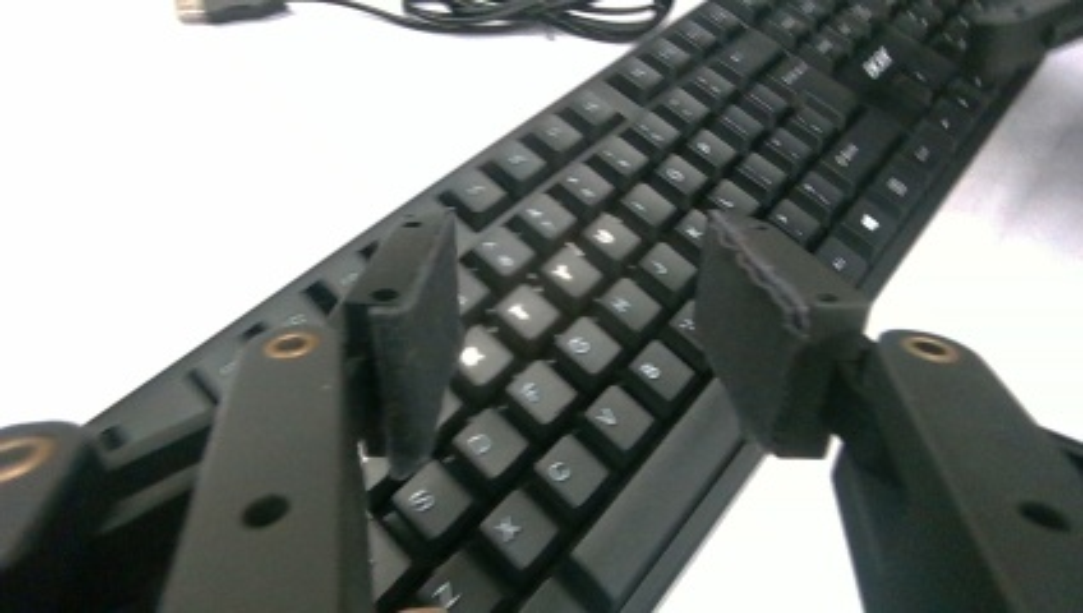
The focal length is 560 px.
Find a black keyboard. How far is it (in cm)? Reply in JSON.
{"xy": [790, 111], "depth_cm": 21.2}
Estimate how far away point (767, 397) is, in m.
0.09
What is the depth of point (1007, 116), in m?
0.26
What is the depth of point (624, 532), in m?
0.13
